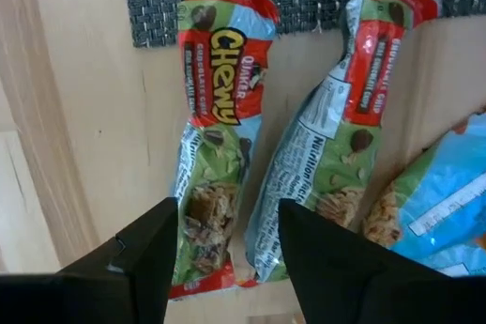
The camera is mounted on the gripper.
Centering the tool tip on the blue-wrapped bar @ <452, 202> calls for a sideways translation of 9 centimetres right.
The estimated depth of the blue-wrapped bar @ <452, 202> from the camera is 12 centimetres.
